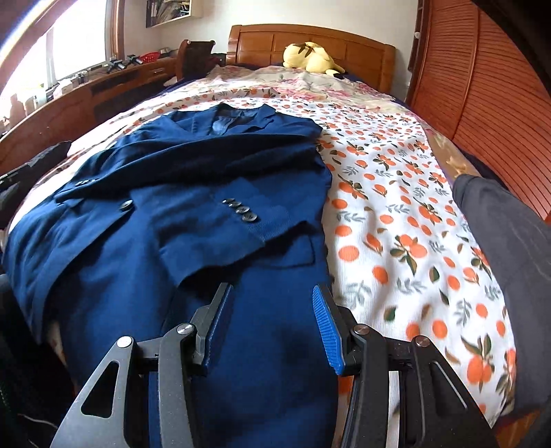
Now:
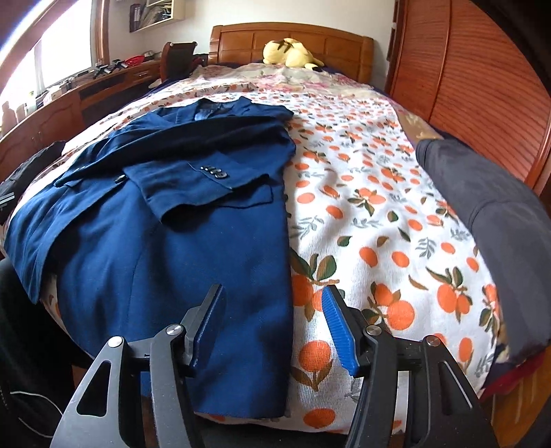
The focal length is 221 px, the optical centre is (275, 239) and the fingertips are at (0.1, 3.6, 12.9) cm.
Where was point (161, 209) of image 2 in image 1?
[177, 270]
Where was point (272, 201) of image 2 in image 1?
[314, 262]
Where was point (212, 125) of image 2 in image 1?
[235, 144]
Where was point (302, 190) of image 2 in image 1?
[344, 240]
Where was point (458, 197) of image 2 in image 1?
[497, 252]
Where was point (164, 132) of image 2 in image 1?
[177, 148]
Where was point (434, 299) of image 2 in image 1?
[464, 374]
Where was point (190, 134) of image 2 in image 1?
[209, 153]
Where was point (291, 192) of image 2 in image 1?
[331, 242]
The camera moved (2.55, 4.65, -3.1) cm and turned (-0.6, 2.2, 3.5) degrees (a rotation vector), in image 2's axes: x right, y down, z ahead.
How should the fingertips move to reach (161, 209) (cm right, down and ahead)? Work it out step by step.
In image 1: (177, 270)
Lens distortion: too large to triangulate
Estimated depth ≈ 16.3 cm
Right of the camera ≈ -9.4 cm
Down from the camera ≈ -2.5 cm
Offset = (right, down, depth) − fingertips = (-9.4, -2.5, 16.3) − (0.1, 3.6, 12.9) = (-9.5, -6.1, 3.4) cm
Between the fingers? no
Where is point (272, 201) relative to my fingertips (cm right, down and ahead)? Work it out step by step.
In image 1: (314, 262)
Lens distortion: small
Without the rotation = (314, 262) rotated by (0.6, -2.2, -3.5) degrees = (307, 257)
Parallax in y = 257 − 201 = 56 px
Pixels from centre = 257 − 239 = 18 px
Depth = (focal length × move down − pixels from centre × move ahead) ÷ parallax = (221 × 4.65 − 18 × (-3.1)) ÷ 56 = (1027.65 − (-55.8)) ÷ 56 = 1083.45 ÷ 56 = 19.3 cm
Right of the camera = (x − centre x) × depth ÷ focal length = (272 − 275) × 19.3 ÷ 221 = -0.3 cm
Down from the camera = (y − centre y) × depth ÷ focal length = (201 − 239) × 19.3 ÷ 221 = -3.3 cm
Offset = (right, down, depth) − fingertips = (-0.3, -3.3, 19.3) − (0.1, 3.6, 12.9) = (-0.4, -6.9, 6.4) cm
Between the fingers? no
